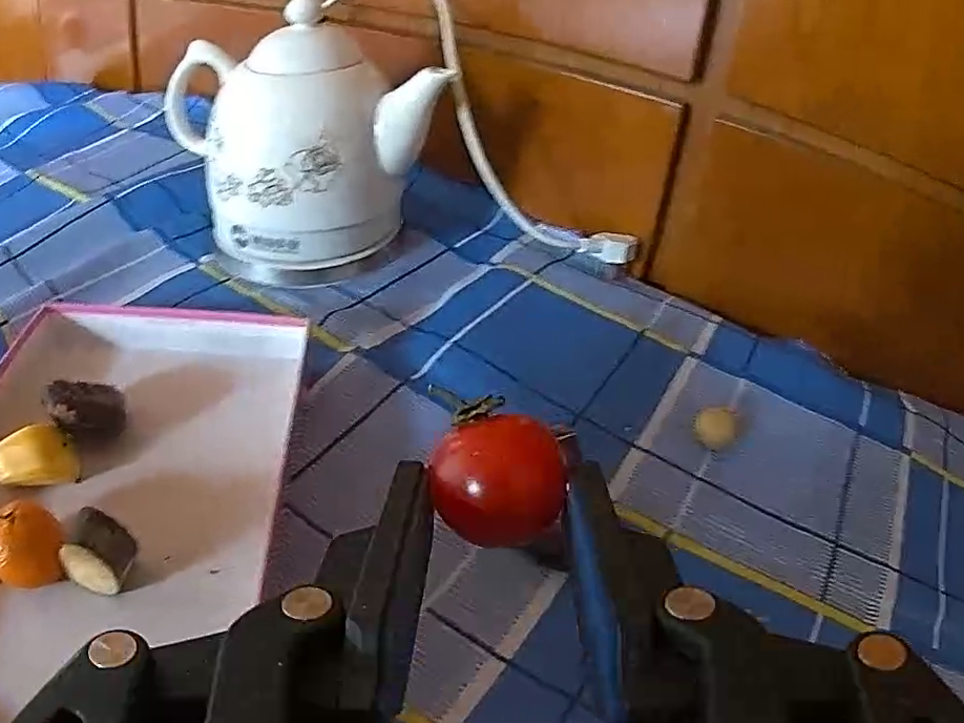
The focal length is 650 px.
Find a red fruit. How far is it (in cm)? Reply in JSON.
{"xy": [495, 472], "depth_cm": 10.8}
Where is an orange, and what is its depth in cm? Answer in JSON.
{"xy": [22, 534], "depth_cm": 21.1}
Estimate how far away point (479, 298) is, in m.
0.462
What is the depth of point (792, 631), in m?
0.271
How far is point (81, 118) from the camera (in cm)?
68.4
